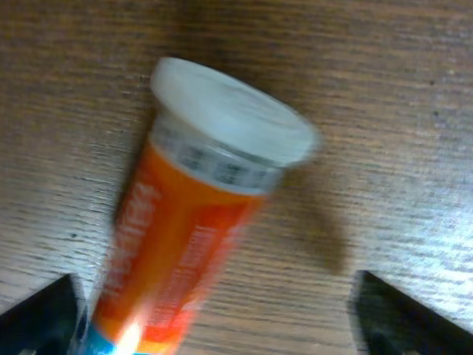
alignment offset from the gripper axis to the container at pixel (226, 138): Right 0.1 inches, then up 1.9 inches
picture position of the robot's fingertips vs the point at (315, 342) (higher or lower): Higher
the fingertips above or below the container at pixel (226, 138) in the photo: Below
